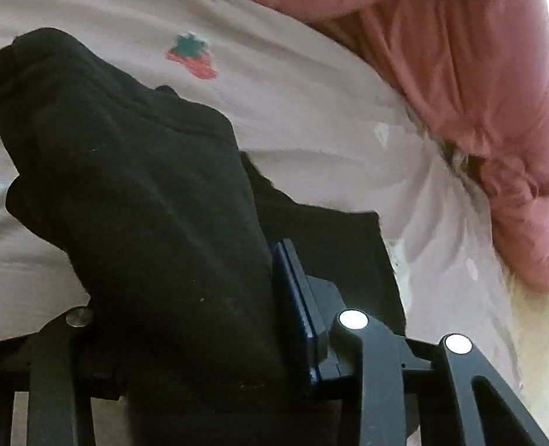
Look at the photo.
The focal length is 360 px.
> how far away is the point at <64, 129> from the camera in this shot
8.0cm.
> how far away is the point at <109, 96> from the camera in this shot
9.4cm.
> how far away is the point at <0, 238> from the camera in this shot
16.1cm.
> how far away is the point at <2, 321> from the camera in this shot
14.6cm.
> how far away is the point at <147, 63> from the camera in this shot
27.4cm.
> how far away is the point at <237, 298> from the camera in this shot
9.5cm.
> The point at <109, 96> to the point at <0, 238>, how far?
13.4cm.
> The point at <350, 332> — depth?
8.3cm.
